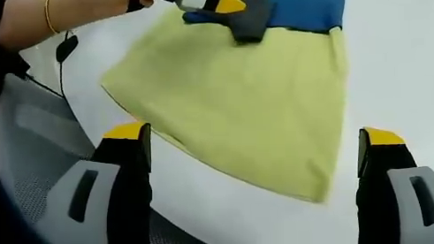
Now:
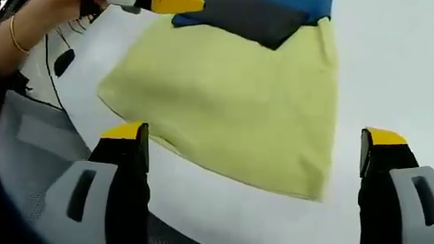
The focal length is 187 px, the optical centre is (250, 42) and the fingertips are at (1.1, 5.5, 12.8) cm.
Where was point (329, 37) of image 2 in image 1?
[340, 47]
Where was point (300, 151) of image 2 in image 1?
[306, 155]
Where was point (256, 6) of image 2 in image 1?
[269, 9]
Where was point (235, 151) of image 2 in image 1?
[241, 151]
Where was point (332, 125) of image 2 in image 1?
[339, 133]
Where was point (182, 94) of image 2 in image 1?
[190, 90]
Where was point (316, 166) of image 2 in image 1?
[320, 169]
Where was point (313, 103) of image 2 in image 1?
[321, 110]
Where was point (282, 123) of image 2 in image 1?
[290, 127]
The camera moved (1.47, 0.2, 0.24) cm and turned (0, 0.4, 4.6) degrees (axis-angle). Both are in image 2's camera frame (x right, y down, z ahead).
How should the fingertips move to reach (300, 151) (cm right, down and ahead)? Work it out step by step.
In image 1: (306, 155)
Lens distortion: too large to triangulate
Depth by eye ≈ 14.8 cm
Right of the camera ≈ 4.7 cm
Down from the camera ≈ 10.2 cm
Offset = (right, down, depth) - fingertips = (4.7, 10.2, 14.8) - (1.1, 5.5, 12.8) = (3.6, 4.7, 2.0) cm
Between the fingers? no
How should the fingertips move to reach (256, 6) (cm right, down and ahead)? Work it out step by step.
In image 1: (269, 9)
Lens distortion: small
Without the rotation = (269, 9) rotated by (0, -0.4, -4.6) degrees = (265, 8)
Parallax in x = 265 - 256 = 9 px, too small to triangulate
Depth by eye ≈ 32.5 cm
Right of the camera = (x - centre x) * depth / focal length = (256 - 250) * 32.5 / 187 = 1.0 cm
Down from the camera = (y - centre y) * depth / focal length = (6 - 42) * 32.5 / 187 = -6.3 cm
Offset = (right, down, depth) - fingertips = (1.0, -6.3, 32.5) - (1.1, 5.5, 12.8) = (-0.1, -11.8, 19.7) cm
Between the fingers? no
